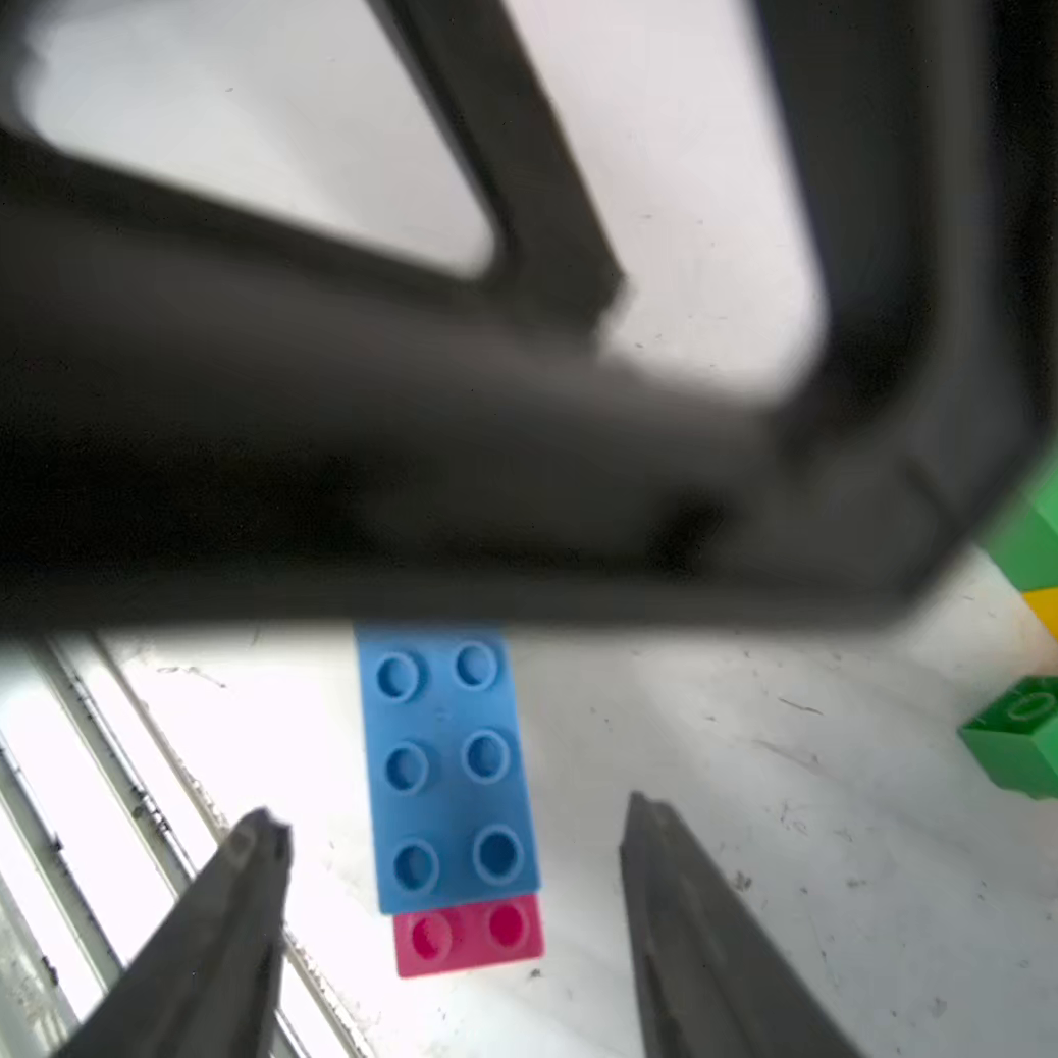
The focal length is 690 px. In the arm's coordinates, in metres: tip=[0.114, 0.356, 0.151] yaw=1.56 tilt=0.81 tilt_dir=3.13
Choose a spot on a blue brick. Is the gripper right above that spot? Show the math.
Blue brick: at (437, 690)
Going straight down, the gripper lands at: (459, 804)
Offset right in the image ≈ -0.004 m
Offset up in the image ≈ 0.019 m
Image right, in the arm's axes = (cos(yaw), sin(yaw)) = (cos(1.56), sin(1.56)) = (0.011, 1.000)
Image up, in the arm's axes = (-sin(yaw), cos(yaw)) = (-1.000, 0.011)
Move = offset right × image right + offset up × image up = -0.004 × (0.011, 1.000) + 0.019 × (-1.000, 0.011) = (-0.019, -0.004) m
New position = tip + move = (0.114, 0.356) + (-0.019, -0.004) = (0.095, 0.352) m
Length of the move = √((-0.019)² + (-0.004)²) = 0.019 m
Lined up (within 0.02 m)? 0.019 < 0.02, so yes
